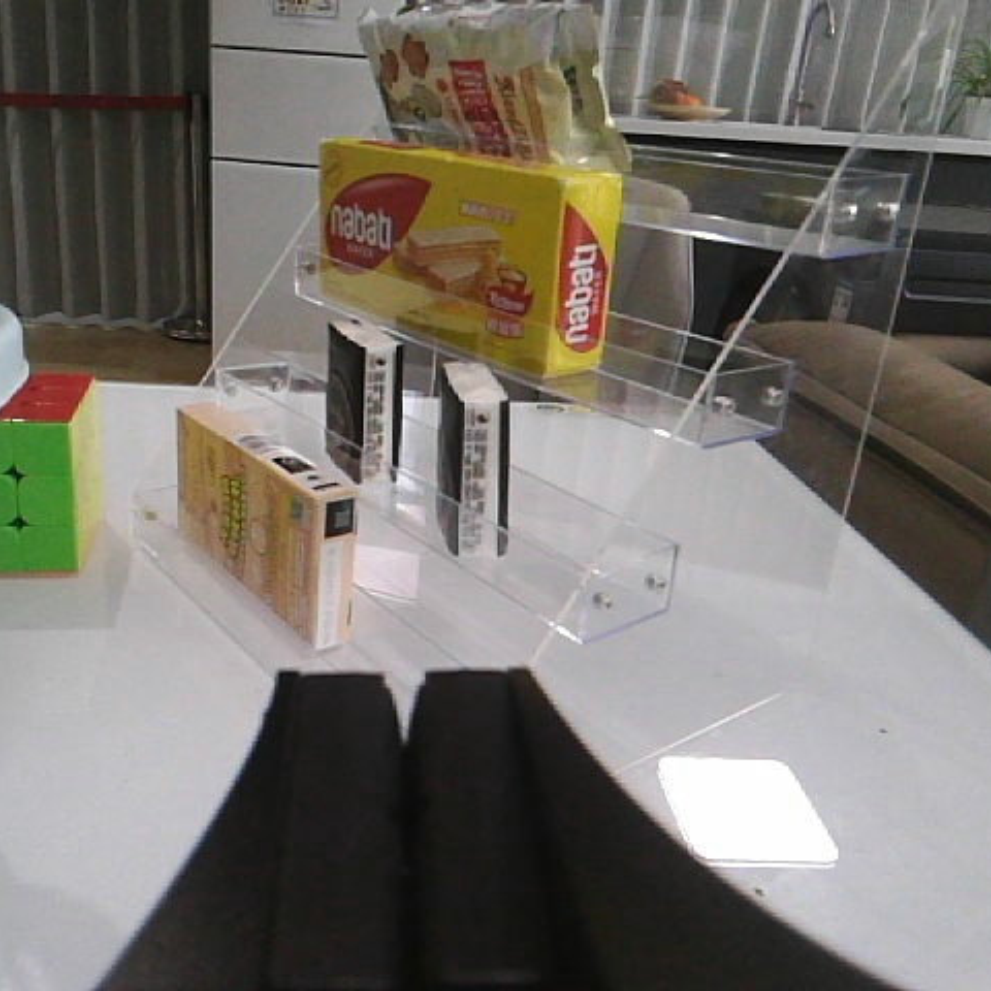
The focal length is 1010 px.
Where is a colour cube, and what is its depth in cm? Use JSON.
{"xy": [36, 455], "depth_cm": 54.1}
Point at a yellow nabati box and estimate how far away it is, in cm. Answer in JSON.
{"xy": [471, 252], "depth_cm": 49.4}
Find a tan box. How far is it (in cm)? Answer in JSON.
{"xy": [275, 517], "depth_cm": 50.7}
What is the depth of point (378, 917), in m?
0.076
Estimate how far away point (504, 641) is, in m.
0.530
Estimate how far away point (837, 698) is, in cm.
50.5
